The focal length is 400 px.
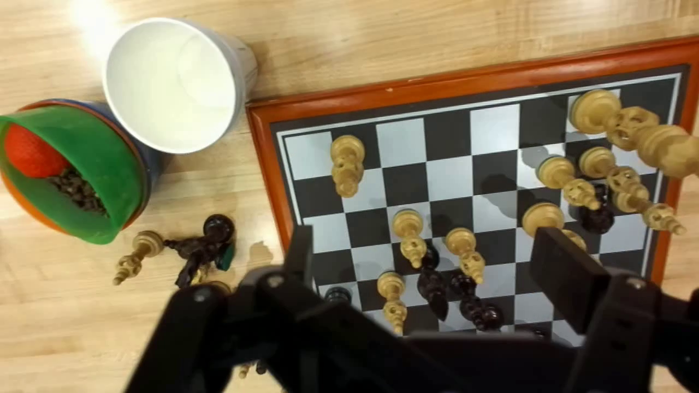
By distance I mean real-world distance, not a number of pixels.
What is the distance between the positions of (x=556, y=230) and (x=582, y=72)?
0.753 feet

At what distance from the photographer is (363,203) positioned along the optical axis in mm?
369

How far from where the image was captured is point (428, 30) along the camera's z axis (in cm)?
32.4

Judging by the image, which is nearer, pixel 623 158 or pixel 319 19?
pixel 319 19

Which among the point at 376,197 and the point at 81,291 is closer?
the point at 376,197

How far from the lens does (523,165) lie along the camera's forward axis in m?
0.350

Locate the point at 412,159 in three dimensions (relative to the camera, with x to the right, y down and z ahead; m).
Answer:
(0.054, -0.033, 0.350)

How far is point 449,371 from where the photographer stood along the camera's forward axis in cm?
7.4

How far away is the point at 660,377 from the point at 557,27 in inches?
17.32

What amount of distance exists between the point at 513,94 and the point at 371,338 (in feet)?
0.968

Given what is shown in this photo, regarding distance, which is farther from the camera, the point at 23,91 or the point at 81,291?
the point at 81,291

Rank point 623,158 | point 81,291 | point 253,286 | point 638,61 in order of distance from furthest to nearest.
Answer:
point 81,291 > point 623,158 > point 638,61 > point 253,286

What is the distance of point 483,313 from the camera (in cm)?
38.4

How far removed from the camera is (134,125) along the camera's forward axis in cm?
24.9

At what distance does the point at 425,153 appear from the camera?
34.7 centimetres

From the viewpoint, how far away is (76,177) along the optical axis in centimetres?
33.4

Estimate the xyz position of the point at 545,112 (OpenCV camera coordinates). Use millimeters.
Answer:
(160, -70, 330)

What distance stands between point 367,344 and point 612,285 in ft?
0.254

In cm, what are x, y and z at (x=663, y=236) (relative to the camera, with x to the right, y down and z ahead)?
(29.4, 3.7, 37.7)

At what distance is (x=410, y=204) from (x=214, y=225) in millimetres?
193

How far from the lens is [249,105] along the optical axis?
33.9 cm

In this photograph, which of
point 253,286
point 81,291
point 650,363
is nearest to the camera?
point 650,363

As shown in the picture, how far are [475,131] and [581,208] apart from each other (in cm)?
12.3
